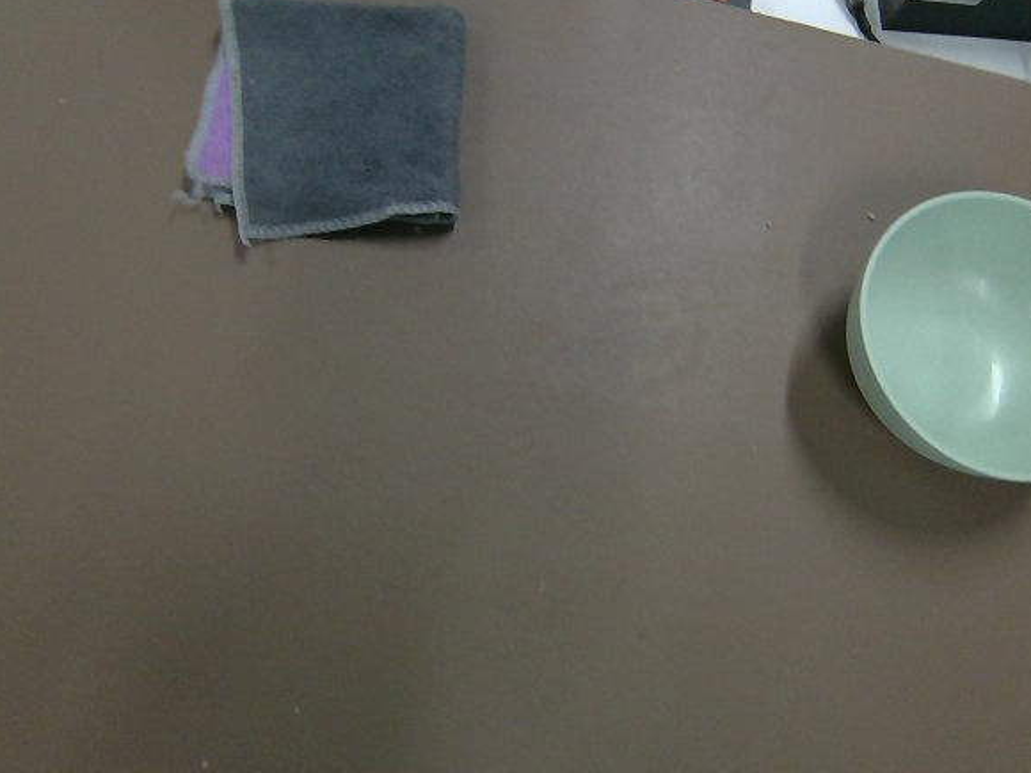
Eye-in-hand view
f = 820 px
For a two-finger grasp, how wide is the folded grey towel? No need to be exact.
128 millimeters
What depth would a depth sensor at the camera report for the mint bowl? No need to be exact.
403 millimeters
the depth at the folded grey towel? No need to be exact.
409 millimeters
